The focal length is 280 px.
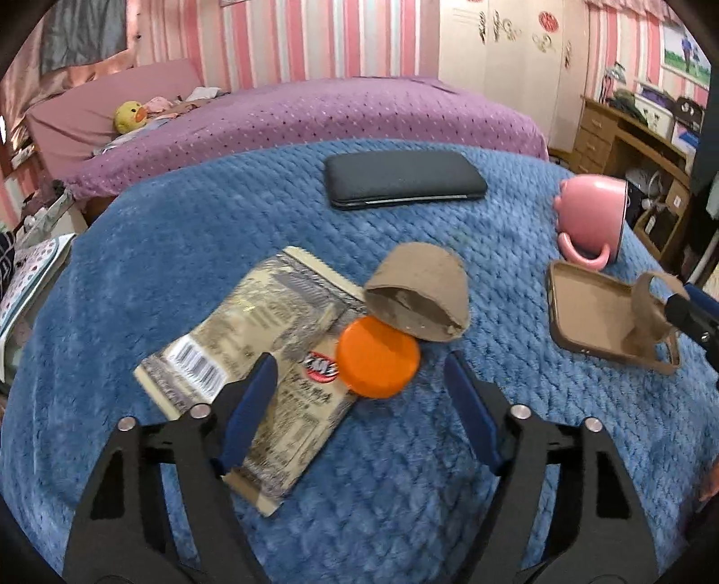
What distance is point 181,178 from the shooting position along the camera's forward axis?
284mm

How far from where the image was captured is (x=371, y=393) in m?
0.117

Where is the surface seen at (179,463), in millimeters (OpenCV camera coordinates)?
(-44, 44, 47)

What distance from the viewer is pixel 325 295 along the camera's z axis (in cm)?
15.0

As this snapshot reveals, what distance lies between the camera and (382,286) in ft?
0.389

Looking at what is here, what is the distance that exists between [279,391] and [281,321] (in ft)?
0.113

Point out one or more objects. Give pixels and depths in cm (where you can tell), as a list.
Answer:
- orange lid (379, 357): 12.1 cm
- cardboard tube (418, 297)
- blue blanket (180, 252): 19.4 cm
- brown phone case (593, 315): 14.4 cm
- printed wrapper (252, 360)

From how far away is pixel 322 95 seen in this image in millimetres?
857

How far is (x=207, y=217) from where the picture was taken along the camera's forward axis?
0.224 metres

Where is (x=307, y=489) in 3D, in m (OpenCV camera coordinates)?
(-0.022, 0.086, 0.093)

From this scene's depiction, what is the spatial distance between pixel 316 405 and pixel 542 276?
0.176 m

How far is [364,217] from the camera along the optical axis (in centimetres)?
22.2

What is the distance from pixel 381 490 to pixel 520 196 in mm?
292

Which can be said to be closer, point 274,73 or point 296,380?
point 296,380

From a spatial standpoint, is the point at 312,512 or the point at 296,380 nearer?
the point at 312,512

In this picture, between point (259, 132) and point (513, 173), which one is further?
point (259, 132)

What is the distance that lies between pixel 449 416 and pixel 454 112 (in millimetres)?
914

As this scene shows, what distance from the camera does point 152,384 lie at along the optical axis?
0.101 meters
